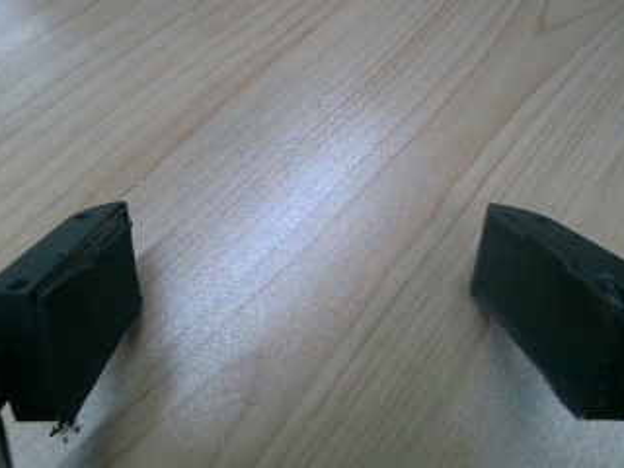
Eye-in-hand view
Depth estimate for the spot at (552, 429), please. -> around 9.5 centimetres
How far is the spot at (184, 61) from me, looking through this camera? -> around 12.9 centimetres
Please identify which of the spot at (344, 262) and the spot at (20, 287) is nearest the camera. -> the spot at (20, 287)
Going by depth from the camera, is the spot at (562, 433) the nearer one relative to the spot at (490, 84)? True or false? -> true
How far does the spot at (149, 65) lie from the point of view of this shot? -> around 12.7 centimetres
